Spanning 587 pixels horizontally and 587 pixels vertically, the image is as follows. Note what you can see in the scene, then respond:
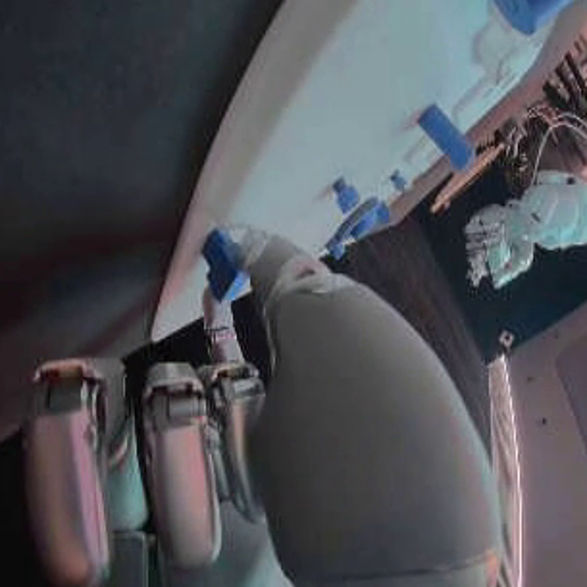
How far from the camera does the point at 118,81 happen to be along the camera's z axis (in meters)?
0.047

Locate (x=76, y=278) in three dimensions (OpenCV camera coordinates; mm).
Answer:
(-84, -8, 79)

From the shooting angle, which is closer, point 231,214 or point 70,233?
point 70,233

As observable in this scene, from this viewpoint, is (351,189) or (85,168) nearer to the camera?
(85,168)

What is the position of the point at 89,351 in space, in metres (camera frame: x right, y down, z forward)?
(-0.118, 0.023, 0.120)

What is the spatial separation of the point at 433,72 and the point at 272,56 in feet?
0.320

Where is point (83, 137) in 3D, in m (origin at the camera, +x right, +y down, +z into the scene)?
(-0.053, -0.034, 0.050)

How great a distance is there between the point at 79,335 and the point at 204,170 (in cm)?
9.2

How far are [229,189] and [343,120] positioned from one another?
0.051 m

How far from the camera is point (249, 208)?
4.24 inches

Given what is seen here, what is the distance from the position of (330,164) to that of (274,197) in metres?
0.034

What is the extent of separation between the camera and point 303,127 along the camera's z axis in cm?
8.7

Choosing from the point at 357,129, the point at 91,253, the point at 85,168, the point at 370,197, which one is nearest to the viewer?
the point at 85,168

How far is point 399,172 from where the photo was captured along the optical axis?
10.99 inches

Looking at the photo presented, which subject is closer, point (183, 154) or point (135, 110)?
point (135, 110)

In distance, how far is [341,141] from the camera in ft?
0.370

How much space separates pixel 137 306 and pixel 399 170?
0.280 m

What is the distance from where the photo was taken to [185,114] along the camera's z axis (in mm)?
70

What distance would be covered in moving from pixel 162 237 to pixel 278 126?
6.5 centimetres

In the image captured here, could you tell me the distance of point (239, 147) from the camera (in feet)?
0.279

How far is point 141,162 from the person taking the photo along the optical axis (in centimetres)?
7.1

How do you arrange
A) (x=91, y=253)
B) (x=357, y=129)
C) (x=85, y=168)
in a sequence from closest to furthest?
1. (x=85, y=168)
2. (x=91, y=253)
3. (x=357, y=129)

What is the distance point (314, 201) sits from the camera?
15.1 cm
